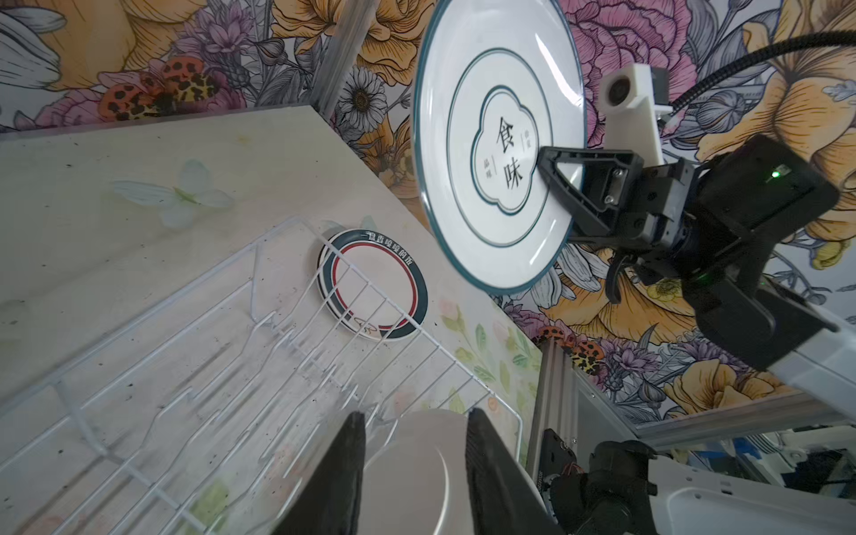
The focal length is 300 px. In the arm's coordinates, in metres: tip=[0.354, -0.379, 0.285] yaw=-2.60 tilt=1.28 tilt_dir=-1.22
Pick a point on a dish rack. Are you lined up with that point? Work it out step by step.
Dish rack: at (167, 435)
Where the gripper would land, going straight down: (243, 518)
Gap right in the picture ≈ -0.078 m
Gap up in the picture ≈ 0.048 m
Picture right, in the arm's axes = (cos(yaw), sin(yaw)) = (cos(-2.60), sin(-2.60)) = (-0.857, -0.516)
Picture up, in the arm's axes = (-sin(yaw), cos(yaw)) = (0.516, -0.857)
Move = gap right × picture right + gap up × picture up = -0.078 × (-0.857, -0.516) + 0.048 × (0.516, -0.857) = (0.092, -0.001) m
Goal = tip + move = (0.354, -0.379) + (0.092, -0.001) = (0.446, -0.380) m
Distance to move = √(0.092² + (-0.001)²) = 0.092 m
Lined up (within 0.02 m)? 0.092 ≥ 0.02, so no
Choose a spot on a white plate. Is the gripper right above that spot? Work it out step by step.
White plate: at (500, 97)
Where the gripper would land, going straight down: (243, 518)
Gap right in the picture ≈ 0.031 m
Gap up in the picture ≈ 0.173 m
Picture right, in the arm's axes = (cos(yaw), sin(yaw)) = (cos(-2.60), sin(-2.60)) = (-0.857, -0.516)
Picture up, in the arm's axes = (-sin(yaw), cos(yaw)) = (0.516, -0.857)
Move = gap right × picture right + gap up × picture up = 0.031 × (-0.857, -0.516) + 0.173 × (0.516, -0.857) = (0.063, -0.164) m
Goal = tip + move = (0.354, -0.379) + (0.063, -0.164) = (0.417, -0.543) m
Distance to move = √(0.063² + (-0.164)²) = 0.176 m
Lined up (within 0.02 m)? 0.176 ≥ 0.02, so no
